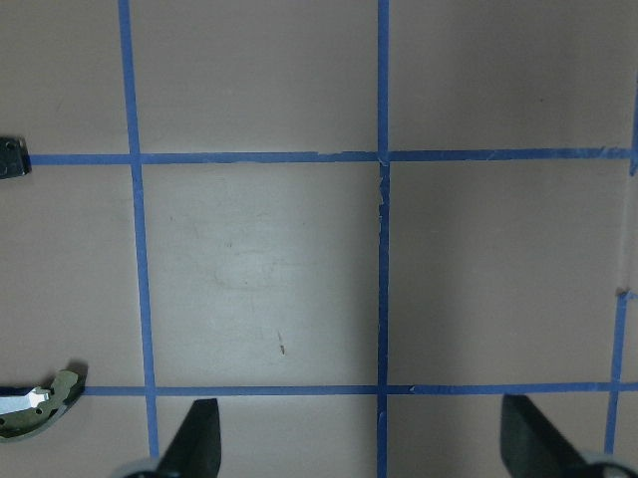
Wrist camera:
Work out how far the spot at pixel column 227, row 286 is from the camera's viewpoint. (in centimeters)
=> 46.6
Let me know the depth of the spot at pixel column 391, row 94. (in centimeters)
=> 43.7
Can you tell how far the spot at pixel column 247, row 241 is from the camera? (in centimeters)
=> 45.9
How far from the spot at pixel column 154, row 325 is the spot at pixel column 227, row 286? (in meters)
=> 0.087
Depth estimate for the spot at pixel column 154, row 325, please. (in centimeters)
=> 47.3
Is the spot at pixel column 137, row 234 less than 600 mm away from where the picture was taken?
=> yes
